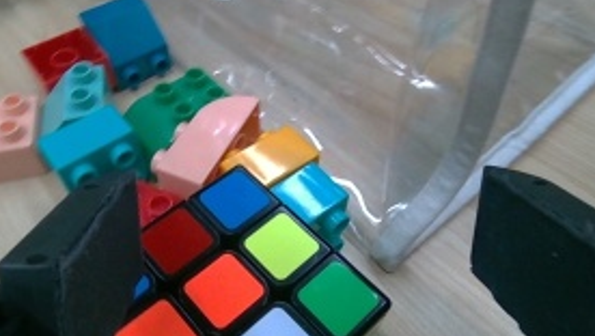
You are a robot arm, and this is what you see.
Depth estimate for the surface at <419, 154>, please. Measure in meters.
0.216 m.

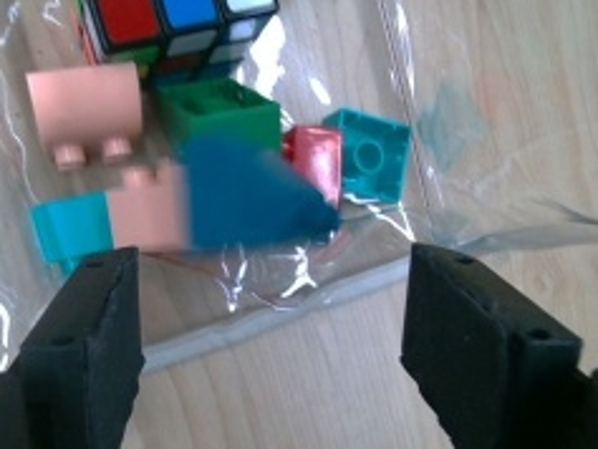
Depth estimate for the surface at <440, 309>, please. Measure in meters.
0.094 m.

